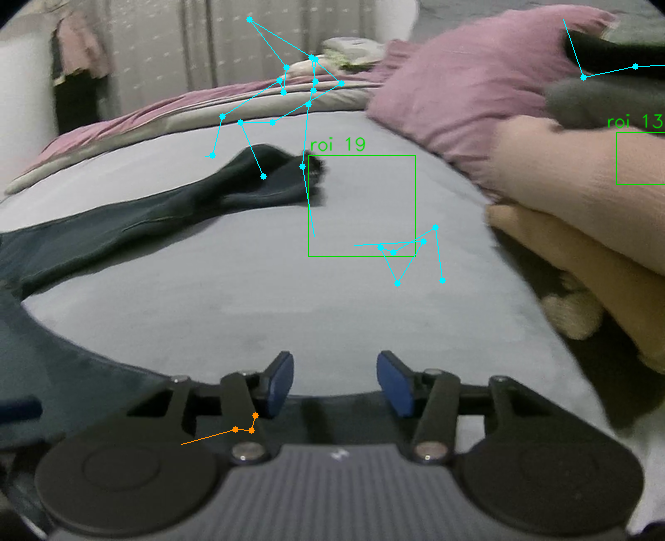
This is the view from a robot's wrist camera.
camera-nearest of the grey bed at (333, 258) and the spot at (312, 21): The grey bed at (333, 258).
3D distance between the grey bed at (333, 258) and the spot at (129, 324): 20.8 cm.
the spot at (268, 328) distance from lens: 23.5 cm.
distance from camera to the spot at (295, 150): 56.9 cm.
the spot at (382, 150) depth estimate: 55.3 cm.
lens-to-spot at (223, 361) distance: 21.2 cm.
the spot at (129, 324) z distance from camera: 23.6 cm.
